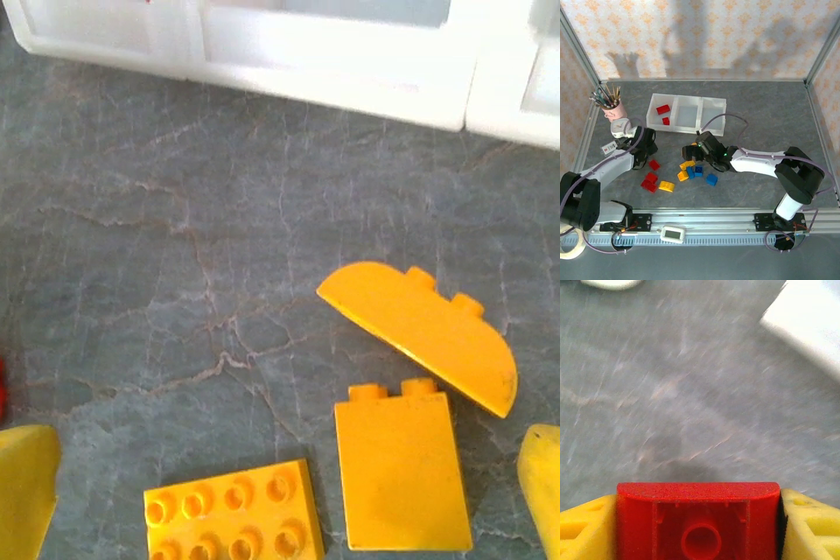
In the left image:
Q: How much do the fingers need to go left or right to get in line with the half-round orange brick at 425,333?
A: Around 3.8 cm to the right.
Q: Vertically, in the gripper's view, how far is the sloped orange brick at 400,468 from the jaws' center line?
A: 2.7 cm down in the tool frame.
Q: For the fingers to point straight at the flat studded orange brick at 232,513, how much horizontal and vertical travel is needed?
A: Translate 2.0 cm to the left and 6.9 cm down.
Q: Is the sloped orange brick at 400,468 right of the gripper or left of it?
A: Right, as far as I can tell.
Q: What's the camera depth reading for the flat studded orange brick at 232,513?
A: Approximately 15.6 cm.
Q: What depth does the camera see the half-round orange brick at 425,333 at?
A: Approximately 12.9 cm.
